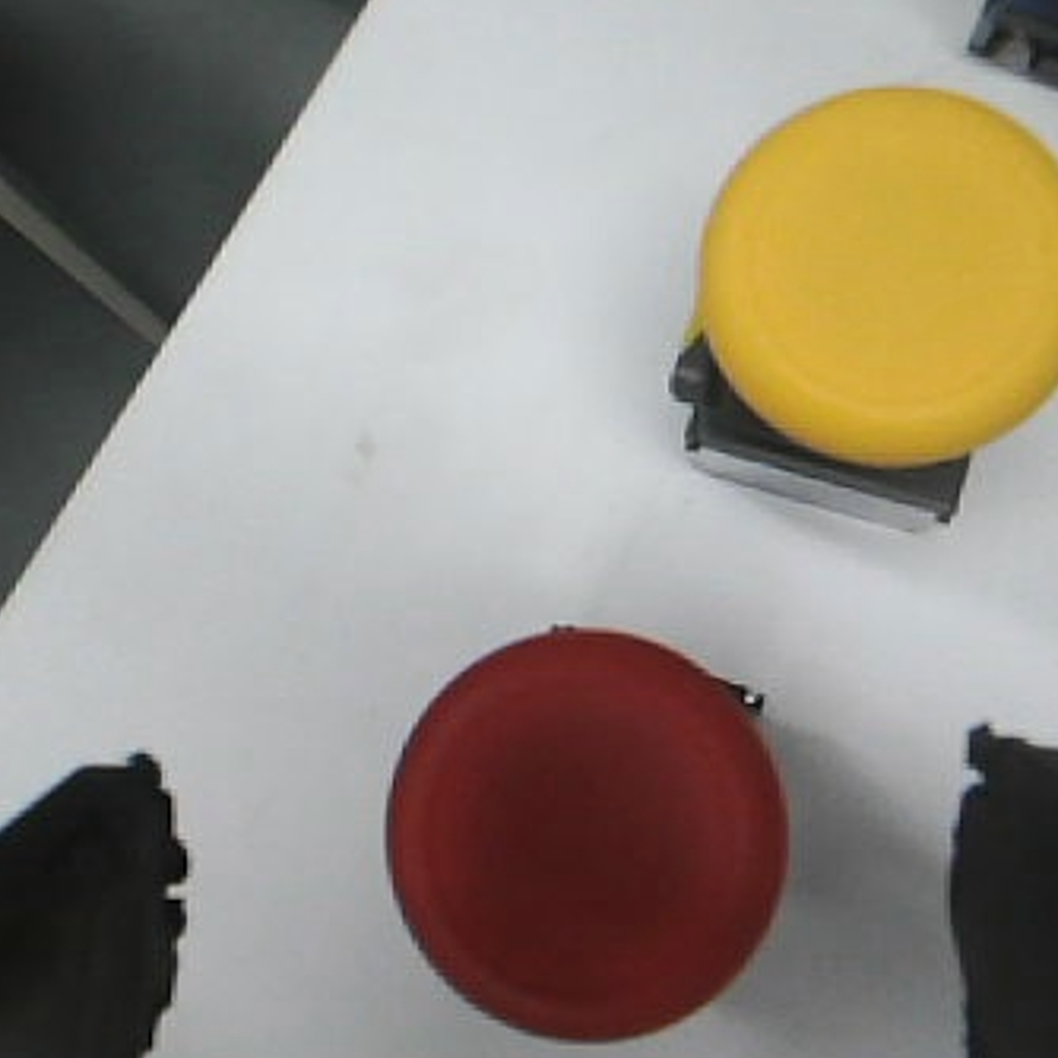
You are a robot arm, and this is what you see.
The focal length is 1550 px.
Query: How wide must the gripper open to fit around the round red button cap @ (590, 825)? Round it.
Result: Around 4 centimeters across.
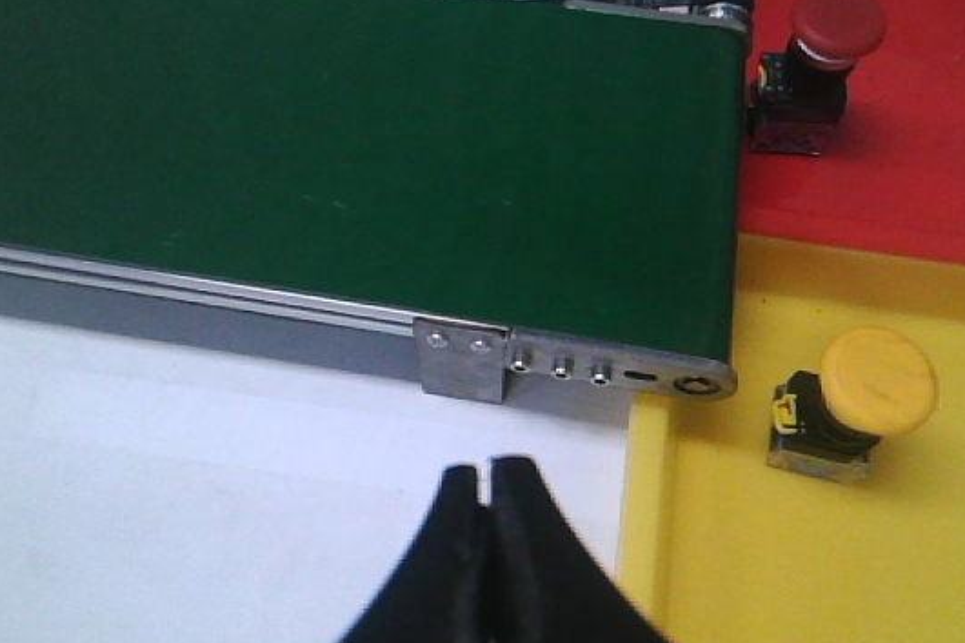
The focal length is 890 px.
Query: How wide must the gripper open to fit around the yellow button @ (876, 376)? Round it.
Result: Around 4 centimeters across.
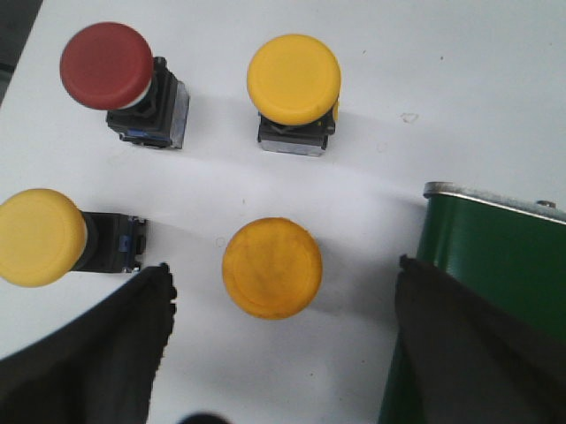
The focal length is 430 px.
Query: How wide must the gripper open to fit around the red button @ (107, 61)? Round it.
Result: Around 4 centimeters across.
